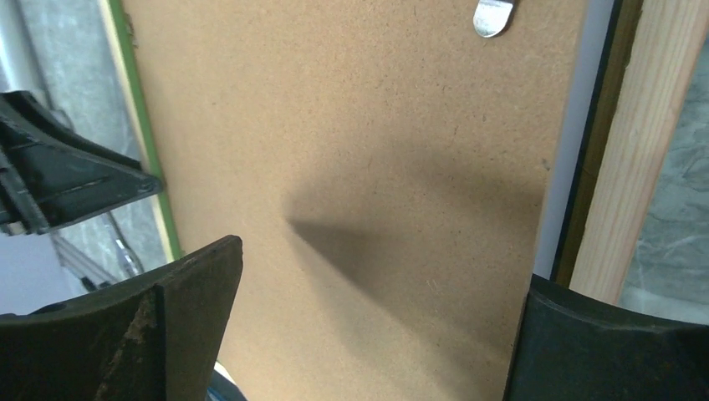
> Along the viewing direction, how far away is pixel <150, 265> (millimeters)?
The distance from the camera to pixel <150, 265> is 428 millimetres.
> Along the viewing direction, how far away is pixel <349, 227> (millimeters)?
The distance from the camera to pixel <349, 227> is 165 millimetres.
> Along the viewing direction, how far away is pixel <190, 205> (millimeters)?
The distance from the camera to pixel <190, 205> is 287 millimetres.
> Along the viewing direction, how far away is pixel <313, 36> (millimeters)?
The distance from the camera to pixel <313, 36> is 141 millimetres.
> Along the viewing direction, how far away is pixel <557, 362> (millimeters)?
The distance from the camera to pixel <557, 362> is 72 millimetres.
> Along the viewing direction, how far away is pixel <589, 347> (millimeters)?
The distance from the camera to pixel <589, 347> is 62 millimetres.
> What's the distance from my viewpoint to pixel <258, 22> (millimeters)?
From the viewpoint of this photo, pixel <258, 22> is 162 millimetres away.
